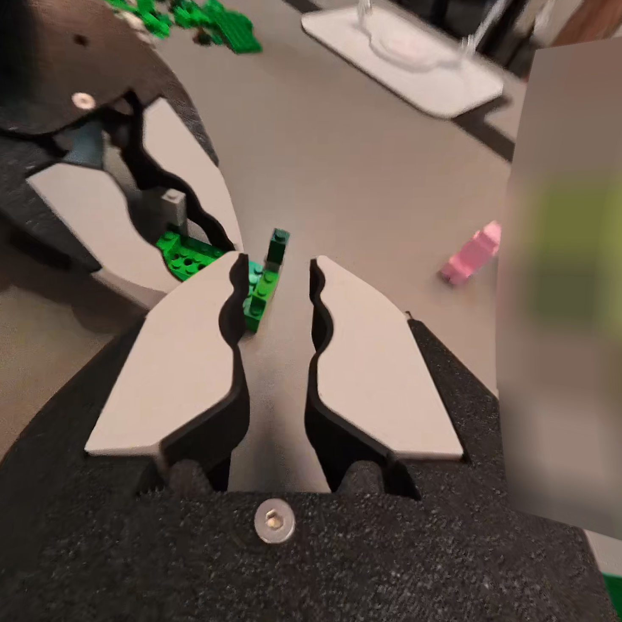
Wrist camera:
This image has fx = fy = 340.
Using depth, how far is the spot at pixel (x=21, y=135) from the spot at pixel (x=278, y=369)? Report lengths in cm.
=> 14.4 centimetres
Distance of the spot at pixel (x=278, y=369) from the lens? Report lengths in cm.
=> 18.0 centimetres
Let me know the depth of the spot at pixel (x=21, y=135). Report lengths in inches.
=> 4.2 inches
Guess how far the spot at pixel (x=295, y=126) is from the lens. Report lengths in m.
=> 0.289 metres
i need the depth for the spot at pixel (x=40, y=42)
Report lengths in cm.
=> 10.6 centimetres
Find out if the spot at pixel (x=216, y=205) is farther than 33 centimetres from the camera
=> no
